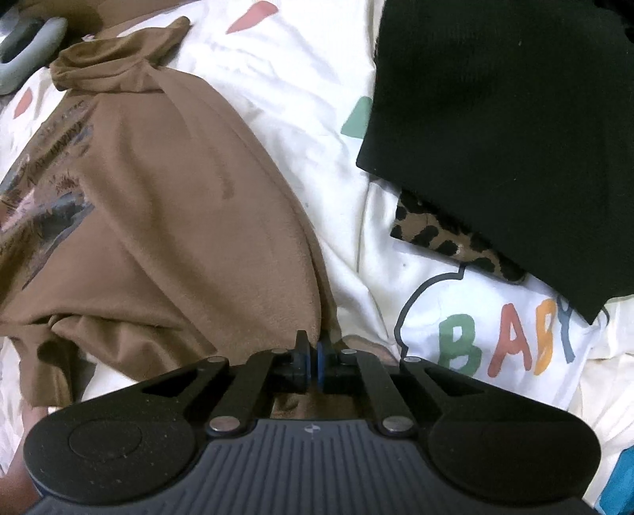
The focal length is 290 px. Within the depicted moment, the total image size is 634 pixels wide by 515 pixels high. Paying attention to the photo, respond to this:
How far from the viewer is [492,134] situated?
0.404 feet

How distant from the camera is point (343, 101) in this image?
209mm

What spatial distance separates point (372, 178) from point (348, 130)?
1.98 inches

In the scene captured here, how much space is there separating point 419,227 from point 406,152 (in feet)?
0.141

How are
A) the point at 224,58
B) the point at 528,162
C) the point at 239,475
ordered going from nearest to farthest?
1. the point at 239,475
2. the point at 528,162
3. the point at 224,58

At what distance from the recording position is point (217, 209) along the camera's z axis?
17.7 centimetres

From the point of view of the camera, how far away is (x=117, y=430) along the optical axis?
0.144 ft

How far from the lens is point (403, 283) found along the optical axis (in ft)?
0.546

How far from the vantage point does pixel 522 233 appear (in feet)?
0.438

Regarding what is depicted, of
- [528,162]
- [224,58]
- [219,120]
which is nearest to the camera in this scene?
[528,162]

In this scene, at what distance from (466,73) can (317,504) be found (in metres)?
0.176

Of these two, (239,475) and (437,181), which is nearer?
(239,475)

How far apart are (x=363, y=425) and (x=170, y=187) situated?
195 mm

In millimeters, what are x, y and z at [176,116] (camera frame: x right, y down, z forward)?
(-131, -140, 232)

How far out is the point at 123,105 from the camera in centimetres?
25.4

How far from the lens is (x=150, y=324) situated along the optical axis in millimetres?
162

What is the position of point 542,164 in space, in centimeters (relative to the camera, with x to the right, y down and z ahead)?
(12.1, -5.3, 11.5)

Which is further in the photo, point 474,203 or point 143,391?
point 474,203

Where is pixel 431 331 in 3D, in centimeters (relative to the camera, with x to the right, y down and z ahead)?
(6.8, 3.9, 15.9)

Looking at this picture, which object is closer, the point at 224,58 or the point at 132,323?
the point at 132,323

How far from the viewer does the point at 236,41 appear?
10.23 inches

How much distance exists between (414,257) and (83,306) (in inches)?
8.71

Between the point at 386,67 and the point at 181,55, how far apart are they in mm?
298
